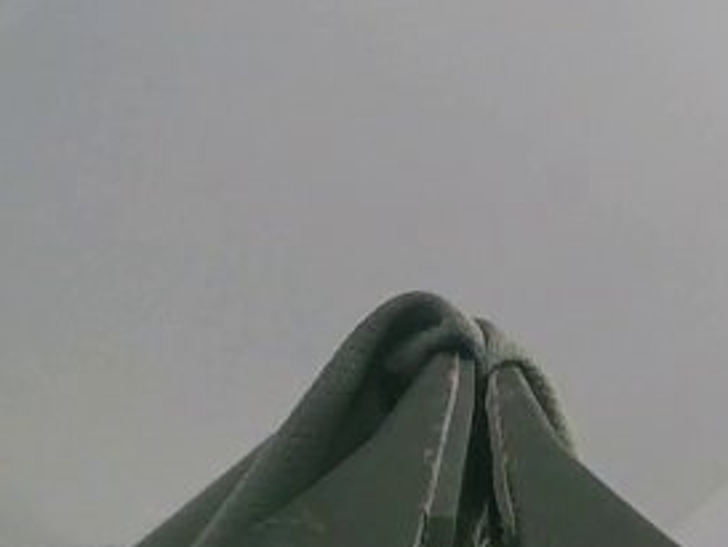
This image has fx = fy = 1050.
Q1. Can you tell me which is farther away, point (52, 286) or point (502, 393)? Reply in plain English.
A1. Farther: point (52, 286)

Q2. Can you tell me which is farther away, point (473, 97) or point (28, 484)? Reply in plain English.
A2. Farther: point (28, 484)

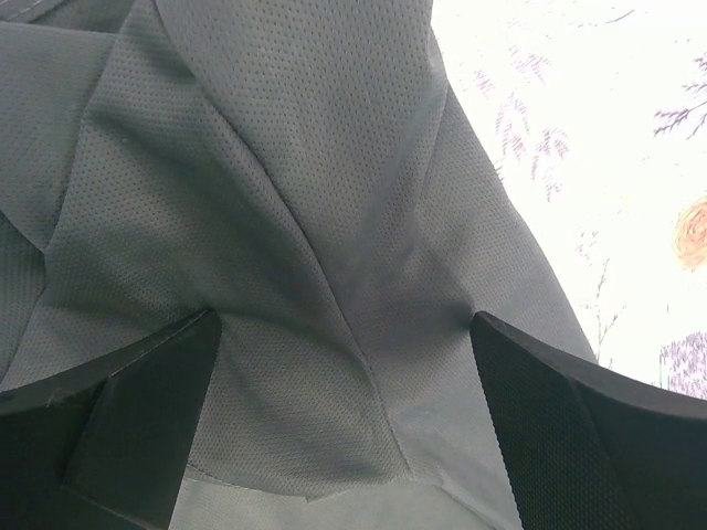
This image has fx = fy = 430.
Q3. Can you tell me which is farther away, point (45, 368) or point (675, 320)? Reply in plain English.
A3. Farther: point (675, 320)

